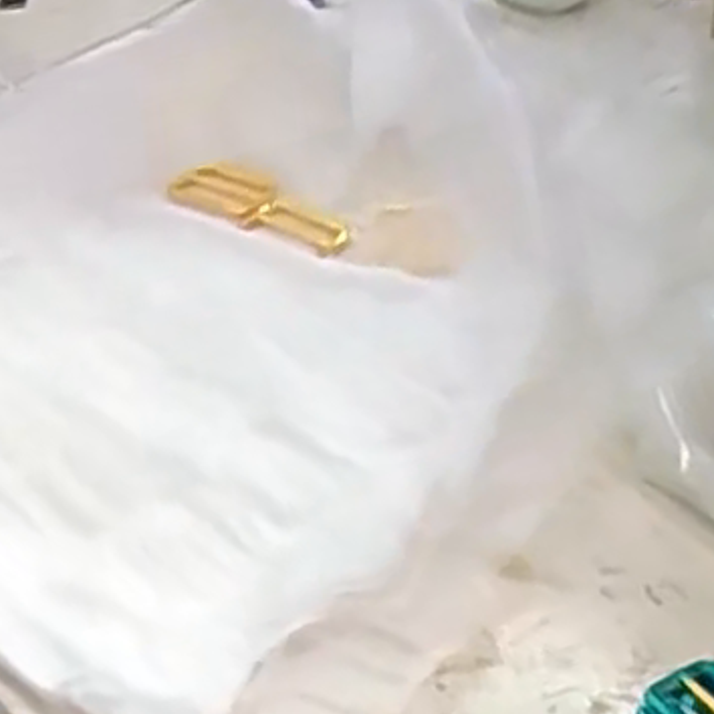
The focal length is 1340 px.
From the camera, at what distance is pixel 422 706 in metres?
0.378

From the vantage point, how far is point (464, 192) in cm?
55.8

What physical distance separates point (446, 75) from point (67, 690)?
1.041 ft

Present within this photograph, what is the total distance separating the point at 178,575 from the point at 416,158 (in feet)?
0.784

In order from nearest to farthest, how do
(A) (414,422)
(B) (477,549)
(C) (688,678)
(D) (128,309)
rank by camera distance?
(C) (688,678)
(B) (477,549)
(A) (414,422)
(D) (128,309)

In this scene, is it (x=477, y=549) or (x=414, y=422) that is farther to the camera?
(x=414, y=422)

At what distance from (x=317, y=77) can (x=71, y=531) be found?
256 mm

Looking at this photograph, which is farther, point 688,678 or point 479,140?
point 479,140

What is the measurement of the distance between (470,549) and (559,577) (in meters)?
0.029

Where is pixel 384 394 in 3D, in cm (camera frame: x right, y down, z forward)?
(0.9, 1.3, 47.1)

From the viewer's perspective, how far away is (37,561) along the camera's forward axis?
1.373 ft

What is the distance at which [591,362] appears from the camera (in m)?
0.448

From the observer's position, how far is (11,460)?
18.16 inches

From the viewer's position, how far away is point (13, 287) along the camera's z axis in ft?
1.750

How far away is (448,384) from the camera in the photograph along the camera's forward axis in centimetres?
46.5

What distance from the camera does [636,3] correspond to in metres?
0.711

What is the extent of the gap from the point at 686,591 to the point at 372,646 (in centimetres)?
9.9

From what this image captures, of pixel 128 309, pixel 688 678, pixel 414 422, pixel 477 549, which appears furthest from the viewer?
pixel 128 309

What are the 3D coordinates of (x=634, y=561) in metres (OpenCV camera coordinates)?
(0.086, 0.064, 0.427)

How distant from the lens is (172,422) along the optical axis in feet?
1.545

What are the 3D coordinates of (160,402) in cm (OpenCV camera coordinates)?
(-7.1, 1.6, 48.1)

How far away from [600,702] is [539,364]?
0.392 feet

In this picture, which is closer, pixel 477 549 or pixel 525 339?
pixel 477 549
